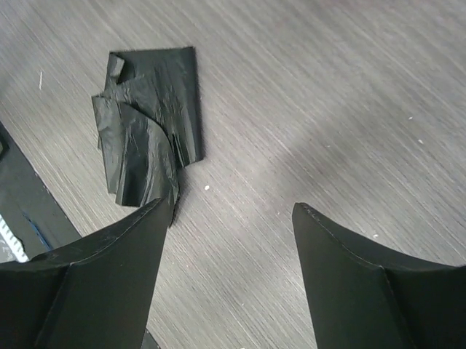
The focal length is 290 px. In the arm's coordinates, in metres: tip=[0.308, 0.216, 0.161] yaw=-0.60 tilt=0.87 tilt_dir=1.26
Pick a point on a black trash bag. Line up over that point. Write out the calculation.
Black trash bag: at (148, 119)
Where the gripper would land: (277, 185)
Gap right in the picture ≈ -0.148 m
Gap up in the picture ≈ 0.071 m
Picture right, in the arm's axes = (cos(yaw), sin(yaw)) = (cos(-0.60), sin(-0.60)) = (0.825, -0.565)
Picture up, in the arm's axes = (-sin(yaw), cos(yaw)) = (0.565, 0.825)
Move = gap right * picture right + gap up * picture up = -0.148 * (0.825, -0.565) + 0.071 * (0.565, 0.825) = (-0.082, 0.142) m
Target = tip + move = (0.308, 0.216) + (-0.082, 0.142) = (0.226, 0.358) m
Distance to move = sqrt((-0.082)^2 + 0.142^2) = 0.164 m
Lined up to begin with (within 0.02 m)? 0.164 >= 0.02, so no
